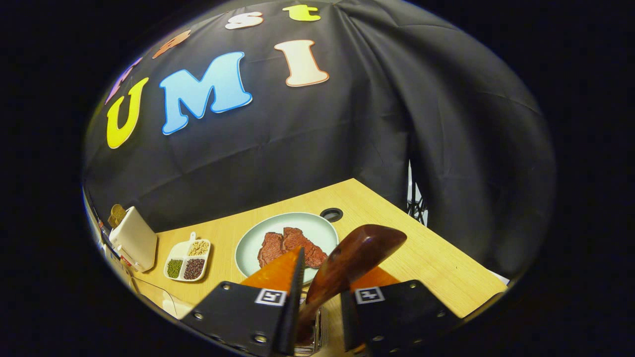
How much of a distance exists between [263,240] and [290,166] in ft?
1.03

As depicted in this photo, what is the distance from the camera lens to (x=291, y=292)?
0.07 meters

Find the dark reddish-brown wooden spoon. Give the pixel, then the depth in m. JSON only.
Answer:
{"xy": [354, 260], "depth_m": 0.068}

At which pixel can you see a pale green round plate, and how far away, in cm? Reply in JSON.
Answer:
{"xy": [253, 240], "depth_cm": 29.8}

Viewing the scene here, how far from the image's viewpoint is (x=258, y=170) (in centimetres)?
51.4

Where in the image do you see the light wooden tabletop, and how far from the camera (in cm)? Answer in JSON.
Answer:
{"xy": [436, 267], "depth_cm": 16.1}

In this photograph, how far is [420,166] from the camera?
52.3cm

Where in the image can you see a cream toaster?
(133, 238)

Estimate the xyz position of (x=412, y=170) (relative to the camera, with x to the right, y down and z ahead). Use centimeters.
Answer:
(39.5, -5.4, 59.5)

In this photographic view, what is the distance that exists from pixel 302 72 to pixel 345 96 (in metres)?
0.19

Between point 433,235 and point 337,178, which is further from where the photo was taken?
point 337,178

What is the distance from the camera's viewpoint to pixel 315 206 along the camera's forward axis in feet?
1.34

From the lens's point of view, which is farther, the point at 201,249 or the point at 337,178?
the point at 337,178

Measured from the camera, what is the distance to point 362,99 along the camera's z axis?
525 mm

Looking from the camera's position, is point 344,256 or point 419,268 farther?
point 419,268

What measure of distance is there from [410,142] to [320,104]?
37.0 cm

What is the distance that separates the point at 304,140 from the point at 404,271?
50.3 cm

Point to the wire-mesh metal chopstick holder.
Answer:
[315,343]

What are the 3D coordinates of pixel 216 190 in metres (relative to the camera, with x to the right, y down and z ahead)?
(-0.355, 0.034, 0.477)

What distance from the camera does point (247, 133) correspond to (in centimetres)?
46.5

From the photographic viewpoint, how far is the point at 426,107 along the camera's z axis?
410mm

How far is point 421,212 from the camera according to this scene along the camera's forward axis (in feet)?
2.23
